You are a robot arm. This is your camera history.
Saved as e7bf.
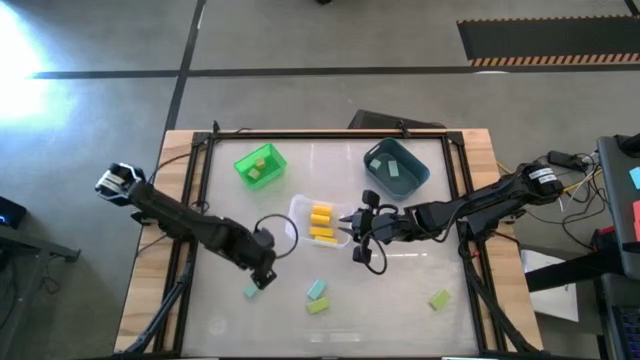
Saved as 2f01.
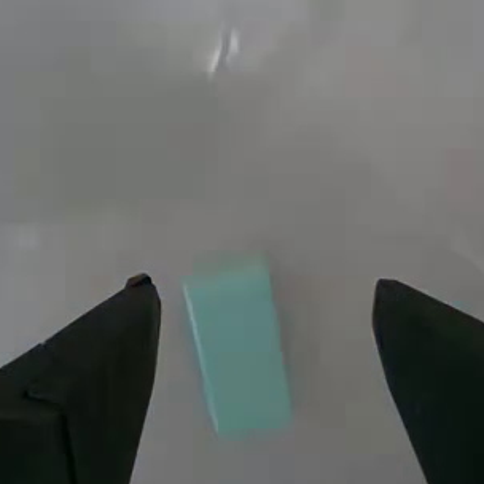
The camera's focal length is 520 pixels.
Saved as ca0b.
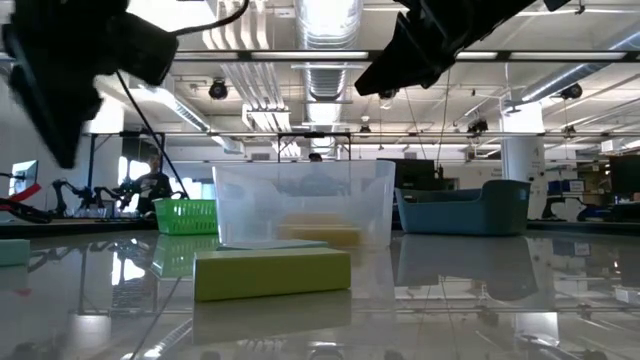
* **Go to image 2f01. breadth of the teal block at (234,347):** 32 mm
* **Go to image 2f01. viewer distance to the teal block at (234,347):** 192 mm
